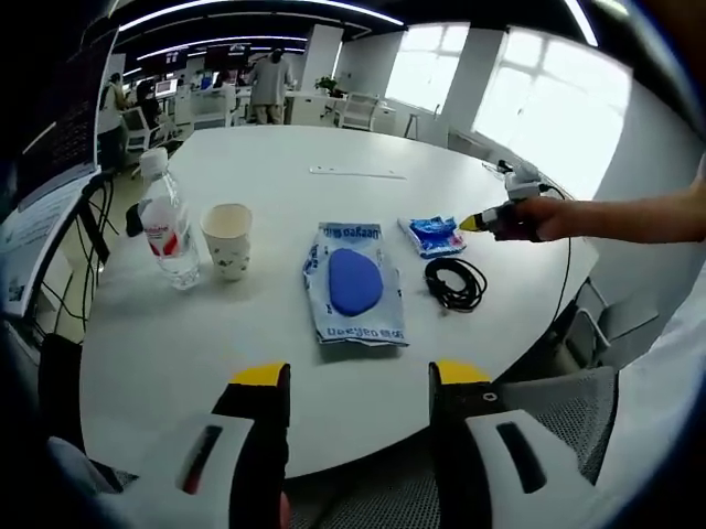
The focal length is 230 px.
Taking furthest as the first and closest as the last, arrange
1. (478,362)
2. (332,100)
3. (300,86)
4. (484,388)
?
(300,86)
(332,100)
(478,362)
(484,388)

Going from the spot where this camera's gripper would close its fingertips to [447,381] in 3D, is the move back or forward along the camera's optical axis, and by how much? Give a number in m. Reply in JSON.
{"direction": "back", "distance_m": 0.038}

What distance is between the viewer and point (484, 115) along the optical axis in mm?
2245

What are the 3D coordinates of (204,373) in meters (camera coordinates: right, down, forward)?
(-0.161, 0.114, 0.181)

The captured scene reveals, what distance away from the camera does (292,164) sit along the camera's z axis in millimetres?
576

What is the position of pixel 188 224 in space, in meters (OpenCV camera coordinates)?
(-0.197, -0.044, 0.211)

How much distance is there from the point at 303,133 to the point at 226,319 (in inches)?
33.51

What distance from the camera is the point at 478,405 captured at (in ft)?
0.222

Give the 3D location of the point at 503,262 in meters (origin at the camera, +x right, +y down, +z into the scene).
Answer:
(0.334, 0.000, 0.469)

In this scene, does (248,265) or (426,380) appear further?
(248,265)

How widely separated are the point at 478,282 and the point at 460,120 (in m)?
3.175

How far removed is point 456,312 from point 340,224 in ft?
0.743

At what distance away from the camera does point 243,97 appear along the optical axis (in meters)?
2.164

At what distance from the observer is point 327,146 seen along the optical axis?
2.487ft

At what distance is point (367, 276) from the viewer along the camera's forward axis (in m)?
0.322

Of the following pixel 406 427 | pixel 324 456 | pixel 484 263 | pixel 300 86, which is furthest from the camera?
pixel 300 86

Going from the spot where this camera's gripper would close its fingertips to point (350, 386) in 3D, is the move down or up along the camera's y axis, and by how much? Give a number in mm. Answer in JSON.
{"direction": "down", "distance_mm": 77}

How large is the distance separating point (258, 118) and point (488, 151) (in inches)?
110.76

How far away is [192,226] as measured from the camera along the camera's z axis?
0.323 meters

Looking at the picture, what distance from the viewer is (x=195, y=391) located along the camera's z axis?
163mm

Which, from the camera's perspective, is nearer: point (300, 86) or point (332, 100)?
point (332, 100)

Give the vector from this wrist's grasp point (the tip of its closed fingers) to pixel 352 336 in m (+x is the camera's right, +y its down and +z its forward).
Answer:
(-0.005, 0.025, 0.107)

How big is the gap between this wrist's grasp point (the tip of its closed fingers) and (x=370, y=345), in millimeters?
117

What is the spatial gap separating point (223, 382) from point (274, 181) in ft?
1.434

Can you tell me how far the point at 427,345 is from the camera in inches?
10.80

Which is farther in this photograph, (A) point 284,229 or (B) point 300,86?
(B) point 300,86

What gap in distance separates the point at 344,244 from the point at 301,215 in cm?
11.2
